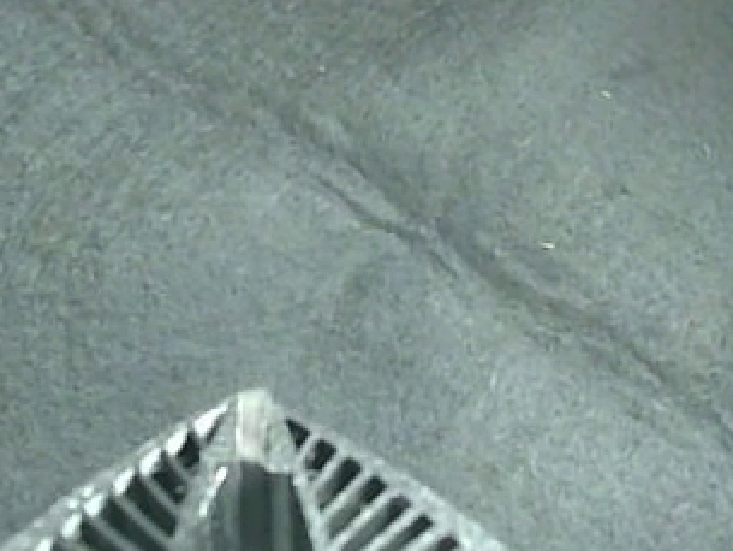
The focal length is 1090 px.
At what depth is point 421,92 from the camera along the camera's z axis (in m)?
0.24

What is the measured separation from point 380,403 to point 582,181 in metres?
0.07

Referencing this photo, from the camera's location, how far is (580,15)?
258mm

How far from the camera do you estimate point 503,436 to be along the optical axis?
7.96 inches

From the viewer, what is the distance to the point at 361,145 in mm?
228

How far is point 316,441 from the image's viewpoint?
0.12 metres

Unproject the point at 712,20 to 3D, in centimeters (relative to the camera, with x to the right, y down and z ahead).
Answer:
(8.4, -6.2, 26.6)

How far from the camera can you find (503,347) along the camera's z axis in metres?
0.21

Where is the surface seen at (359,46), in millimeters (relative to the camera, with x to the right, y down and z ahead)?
(-2, -50, 241)

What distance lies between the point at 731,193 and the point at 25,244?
0.15 m

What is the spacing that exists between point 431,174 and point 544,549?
0.260ft

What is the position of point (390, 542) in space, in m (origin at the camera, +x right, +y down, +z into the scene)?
(0.002, 0.025, 0.104)

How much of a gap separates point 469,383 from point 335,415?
27 mm

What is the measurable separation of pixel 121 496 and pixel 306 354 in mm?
96

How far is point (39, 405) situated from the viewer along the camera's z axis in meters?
0.19

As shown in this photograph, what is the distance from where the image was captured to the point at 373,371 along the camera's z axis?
20.3 cm

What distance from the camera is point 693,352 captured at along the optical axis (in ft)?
0.72

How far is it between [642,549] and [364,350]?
62 millimetres

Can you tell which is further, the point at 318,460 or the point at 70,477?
the point at 70,477

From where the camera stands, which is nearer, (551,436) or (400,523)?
(400,523)
